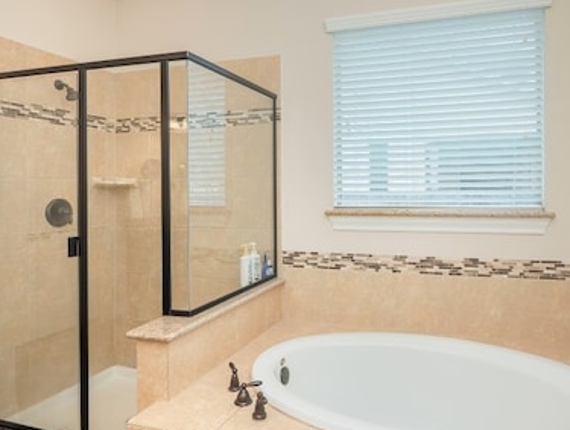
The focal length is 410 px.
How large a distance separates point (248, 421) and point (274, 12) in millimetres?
2115

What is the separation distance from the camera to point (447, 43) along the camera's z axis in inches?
77.8

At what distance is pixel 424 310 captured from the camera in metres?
2.09

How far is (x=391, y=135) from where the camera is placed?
2.14 metres

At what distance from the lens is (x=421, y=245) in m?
2.09

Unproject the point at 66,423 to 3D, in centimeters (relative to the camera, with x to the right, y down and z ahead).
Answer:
(-103, 100, 219)

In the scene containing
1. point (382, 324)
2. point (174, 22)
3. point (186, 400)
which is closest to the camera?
point (186, 400)

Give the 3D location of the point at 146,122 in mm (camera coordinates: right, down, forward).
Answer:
(-670, -472, 2144)

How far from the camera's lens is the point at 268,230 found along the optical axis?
94.8 inches

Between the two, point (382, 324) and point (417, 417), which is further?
point (382, 324)

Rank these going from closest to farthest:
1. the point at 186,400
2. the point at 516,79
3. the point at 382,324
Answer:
1. the point at 186,400
2. the point at 516,79
3. the point at 382,324

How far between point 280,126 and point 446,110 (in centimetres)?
95

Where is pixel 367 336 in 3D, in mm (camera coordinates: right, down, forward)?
(426, 605, 2017)

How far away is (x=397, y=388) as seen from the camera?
190 centimetres

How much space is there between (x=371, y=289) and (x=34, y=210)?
186 centimetres

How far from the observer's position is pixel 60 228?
2.38 meters

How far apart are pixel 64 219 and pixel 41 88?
0.68 m

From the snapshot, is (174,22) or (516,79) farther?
(174,22)

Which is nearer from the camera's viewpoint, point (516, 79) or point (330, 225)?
point (516, 79)

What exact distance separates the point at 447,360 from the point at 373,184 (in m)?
0.96

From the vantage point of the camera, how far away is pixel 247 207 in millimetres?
2251

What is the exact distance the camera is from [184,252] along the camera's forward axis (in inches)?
72.4

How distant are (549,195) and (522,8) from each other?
0.93m
